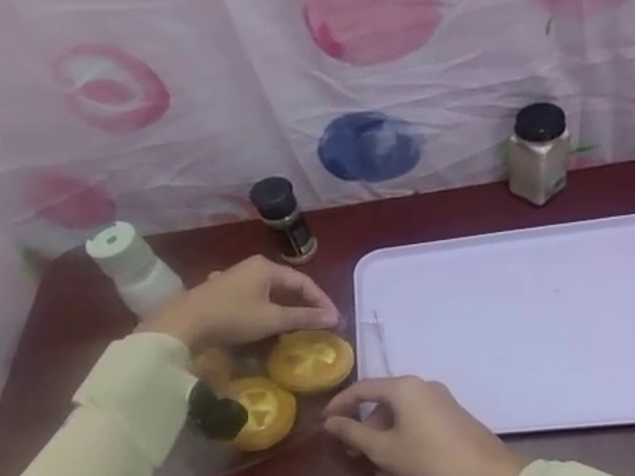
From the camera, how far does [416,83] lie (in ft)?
1.915

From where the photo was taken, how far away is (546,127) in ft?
1.945

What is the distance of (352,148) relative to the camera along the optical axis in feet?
2.103

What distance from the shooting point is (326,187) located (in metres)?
0.687

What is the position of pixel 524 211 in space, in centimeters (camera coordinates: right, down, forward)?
(23.1, -3.3, 73.1)

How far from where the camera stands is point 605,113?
614 millimetres

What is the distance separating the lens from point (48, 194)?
69.9 centimetres

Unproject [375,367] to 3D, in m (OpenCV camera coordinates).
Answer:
(0.050, 0.124, 0.555)

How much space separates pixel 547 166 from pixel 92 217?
474mm

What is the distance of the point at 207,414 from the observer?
444mm

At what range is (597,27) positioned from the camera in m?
0.536

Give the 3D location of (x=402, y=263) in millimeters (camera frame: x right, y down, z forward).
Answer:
(81, 28, 619)

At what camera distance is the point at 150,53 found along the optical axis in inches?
21.97
